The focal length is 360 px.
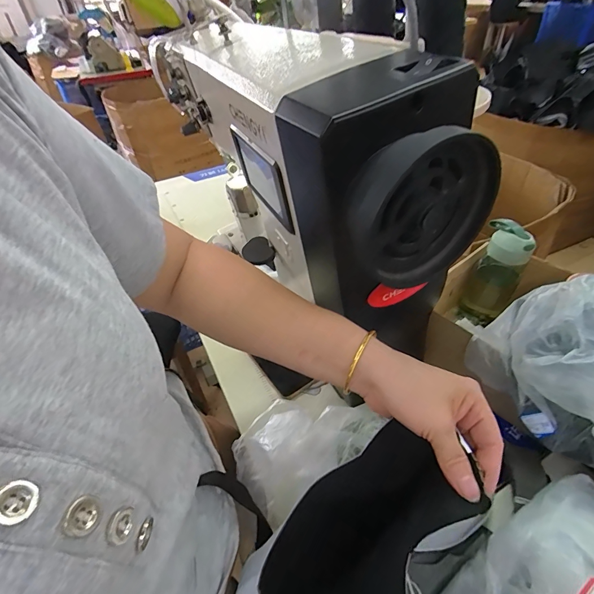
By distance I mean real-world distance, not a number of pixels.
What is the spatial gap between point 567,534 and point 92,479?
358 mm

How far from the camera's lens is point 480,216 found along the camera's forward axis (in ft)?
0.878

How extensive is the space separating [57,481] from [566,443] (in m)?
0.466

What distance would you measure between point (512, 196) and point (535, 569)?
1405 millimetres

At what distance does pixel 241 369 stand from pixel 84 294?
459 mm

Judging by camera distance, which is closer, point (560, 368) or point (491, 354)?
point (560, 368)

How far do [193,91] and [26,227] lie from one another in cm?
47.0

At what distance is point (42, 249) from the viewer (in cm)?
14.6

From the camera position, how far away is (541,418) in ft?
1.280

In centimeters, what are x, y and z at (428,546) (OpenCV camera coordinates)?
(12.9, 24.4, 34.9)

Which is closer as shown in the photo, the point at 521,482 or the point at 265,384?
the point at 521,482

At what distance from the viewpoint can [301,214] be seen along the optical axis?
32.6 centimetres

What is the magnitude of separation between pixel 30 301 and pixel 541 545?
0.394 meters

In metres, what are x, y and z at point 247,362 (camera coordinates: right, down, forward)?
(-0.083, 0.111, 0.601)

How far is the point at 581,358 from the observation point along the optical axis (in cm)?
35.3

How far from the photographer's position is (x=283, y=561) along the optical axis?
26.9 centimetres

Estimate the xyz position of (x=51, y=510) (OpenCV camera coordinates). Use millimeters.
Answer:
(-79, 68, 115)

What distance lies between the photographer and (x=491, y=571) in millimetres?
303

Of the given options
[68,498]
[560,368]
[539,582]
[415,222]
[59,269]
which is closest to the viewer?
[68,498]

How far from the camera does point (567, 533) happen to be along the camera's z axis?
0.954ft

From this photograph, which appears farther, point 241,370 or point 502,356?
point 241,370

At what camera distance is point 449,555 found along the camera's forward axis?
0.355 meters

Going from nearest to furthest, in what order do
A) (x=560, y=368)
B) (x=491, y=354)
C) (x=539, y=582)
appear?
(x=539, y=582) → (x=560, y=368) → (x=491, y=354)
